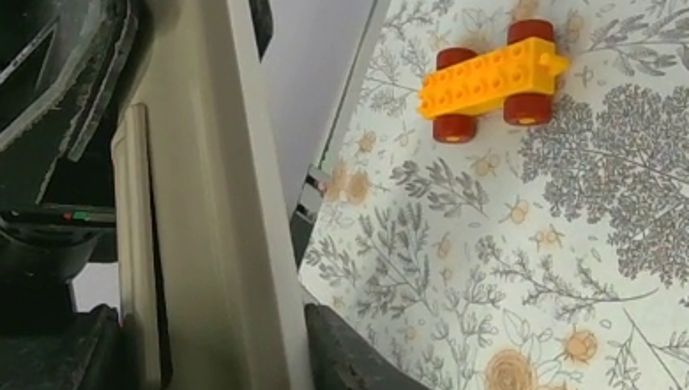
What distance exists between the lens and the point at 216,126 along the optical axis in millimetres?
135

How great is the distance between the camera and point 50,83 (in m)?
0.173

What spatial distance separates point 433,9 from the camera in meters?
0.604

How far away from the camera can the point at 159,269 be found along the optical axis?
14.0 cm

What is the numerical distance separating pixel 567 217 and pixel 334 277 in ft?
0.771

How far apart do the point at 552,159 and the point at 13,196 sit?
0.369 metres

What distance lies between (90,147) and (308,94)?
57.4cm

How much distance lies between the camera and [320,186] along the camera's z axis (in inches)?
28.79

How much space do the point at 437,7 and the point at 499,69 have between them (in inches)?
4.97

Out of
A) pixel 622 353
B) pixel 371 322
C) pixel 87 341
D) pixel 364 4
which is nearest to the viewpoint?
pixel 87 341

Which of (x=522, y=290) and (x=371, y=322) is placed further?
(x=371, y=322)

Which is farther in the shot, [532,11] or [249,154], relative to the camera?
[532,11]

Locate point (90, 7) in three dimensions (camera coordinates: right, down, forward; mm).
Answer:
(-50, -37, 147)

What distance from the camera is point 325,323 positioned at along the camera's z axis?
128 millimetres

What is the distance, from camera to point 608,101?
1.529 ft

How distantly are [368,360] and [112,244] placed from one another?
0.223 metres

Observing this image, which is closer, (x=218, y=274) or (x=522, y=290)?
(x=218, y=274)

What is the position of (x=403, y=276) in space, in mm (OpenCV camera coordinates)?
(42, 61, 585)

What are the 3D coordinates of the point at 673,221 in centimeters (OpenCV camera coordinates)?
(16.6, 1.4, 42.1)

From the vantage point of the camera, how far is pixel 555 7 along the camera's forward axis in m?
0.508

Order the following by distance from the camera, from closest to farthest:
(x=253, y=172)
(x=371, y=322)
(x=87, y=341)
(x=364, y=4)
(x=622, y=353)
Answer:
1. (x=87, y=341)
2. (x=253, y=172)
3. (x=622, y=353)
4. (x=371, y=322)
5. (x=364, y=4)

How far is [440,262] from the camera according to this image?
21.83 inches
